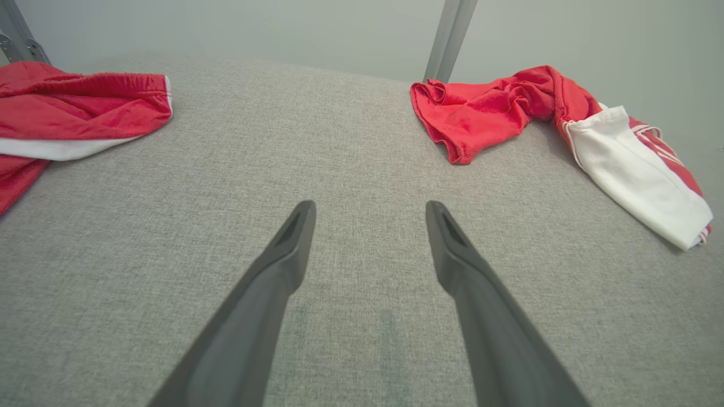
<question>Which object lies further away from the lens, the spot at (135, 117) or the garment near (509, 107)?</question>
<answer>Probably the garment near (509, 107).</answer>
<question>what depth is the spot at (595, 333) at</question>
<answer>It's roughly 6.1 inches from the lens.</answer>
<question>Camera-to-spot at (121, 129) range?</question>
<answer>7.8 inches or so.</answer>
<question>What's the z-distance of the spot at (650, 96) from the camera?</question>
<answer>Close to 26.9 inches.</answer>
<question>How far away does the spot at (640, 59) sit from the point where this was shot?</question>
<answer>Maybe 24.6 inches.</answer>
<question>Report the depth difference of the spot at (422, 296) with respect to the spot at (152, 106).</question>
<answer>My estimate is -2.6 inches.</answer>
